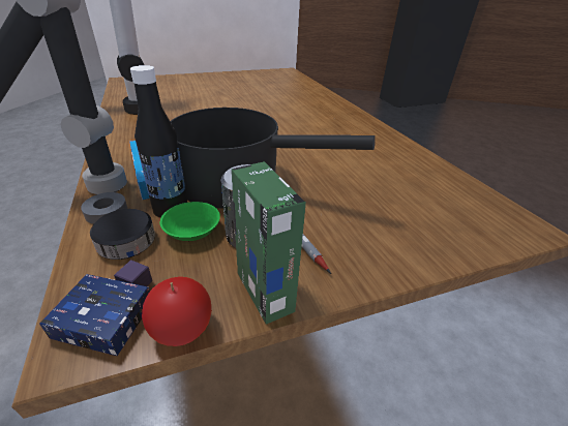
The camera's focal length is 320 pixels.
(1) distance camera the marker at pixel (x=314, y=253)
A) 46.2 centimetres
B) 77.1 centimetres
Solution: A)
(2) The bowl at pixel (x=189, y=220) and the pot at pixel (x=234, y=133): which of them is farther from the lens?
A) the pot
B) the bowl
Solution: A)
(3) Need to know if pixel (x=539, y=350) is further from the camera than the block at pixel (x=135, y=274).
A) Yes
B) No
Solution: A)
(4) Depth-wise, pixel (x=288, y=251) or pixel (x=67, y=69): which comes first?
A) pixel (x=288, y=251)
B) pixel (x=67, y=69)
Solution: A)
(5) Along the optical axis, what's the offset from pixel (x=274, y=223) to pixel (x=359, y=355)?
A) 25.5 centimetres
B) 45.0 centimetres
C) 79.3 centimetres
D) 139.9 centimetres
Solution: C)
